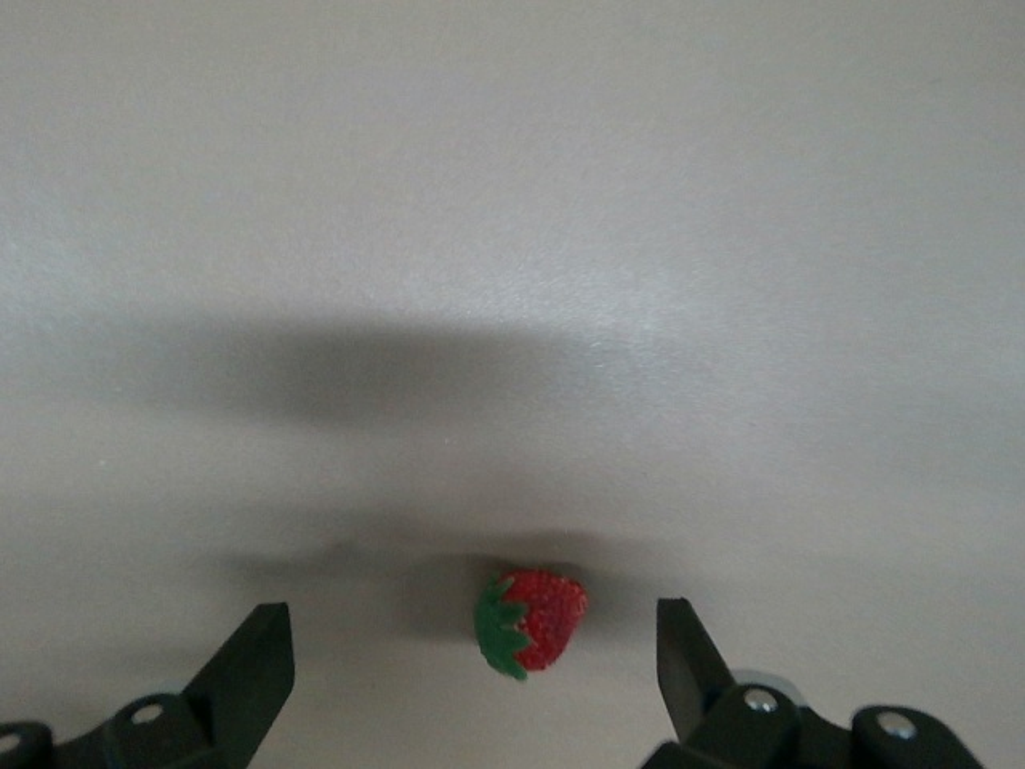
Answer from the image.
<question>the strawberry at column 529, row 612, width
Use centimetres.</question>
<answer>3 centimeters.</answer>
